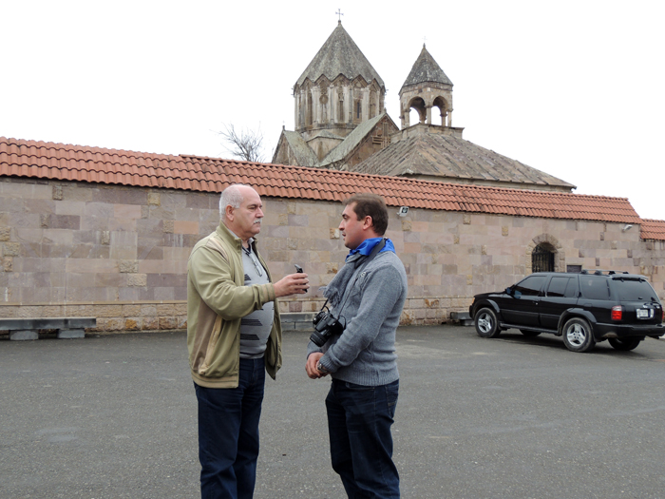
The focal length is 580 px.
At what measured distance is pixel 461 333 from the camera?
14.6 m

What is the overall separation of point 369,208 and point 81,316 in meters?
10.7

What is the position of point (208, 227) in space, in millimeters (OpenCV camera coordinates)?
(-2979, -525, 13828)

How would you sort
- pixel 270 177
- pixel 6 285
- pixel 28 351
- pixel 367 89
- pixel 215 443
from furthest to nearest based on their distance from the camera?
1. pixel 367 89
2. pixel 270 177
3. pixel 6 285
4. pixel 28 351
5. pixel 215 443

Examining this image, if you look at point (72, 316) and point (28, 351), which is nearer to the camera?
point (28, 351)

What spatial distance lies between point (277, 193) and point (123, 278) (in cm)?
424

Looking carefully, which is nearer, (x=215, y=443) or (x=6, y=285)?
(x=215, y=443)

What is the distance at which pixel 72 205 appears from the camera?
40.9ft

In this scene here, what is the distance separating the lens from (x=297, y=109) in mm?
56500

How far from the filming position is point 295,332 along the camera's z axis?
13812mm

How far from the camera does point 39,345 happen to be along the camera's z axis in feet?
35.1

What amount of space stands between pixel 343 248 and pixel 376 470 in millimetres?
12233

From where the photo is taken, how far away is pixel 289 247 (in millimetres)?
14672

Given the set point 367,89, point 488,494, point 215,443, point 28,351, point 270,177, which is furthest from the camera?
point 367,89

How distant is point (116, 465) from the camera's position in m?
4.45

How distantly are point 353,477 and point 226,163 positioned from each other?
12142 millimetres

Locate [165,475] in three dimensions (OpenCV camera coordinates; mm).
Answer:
(-1237, 1678, 4270)

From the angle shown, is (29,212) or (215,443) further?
(29,212)

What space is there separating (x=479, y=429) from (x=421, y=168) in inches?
990

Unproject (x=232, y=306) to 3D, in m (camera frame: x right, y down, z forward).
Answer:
(-0.55, 0.31, 3.13)

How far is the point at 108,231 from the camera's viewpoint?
1278cm

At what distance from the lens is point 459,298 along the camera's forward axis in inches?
658

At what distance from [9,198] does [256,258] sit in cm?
1039
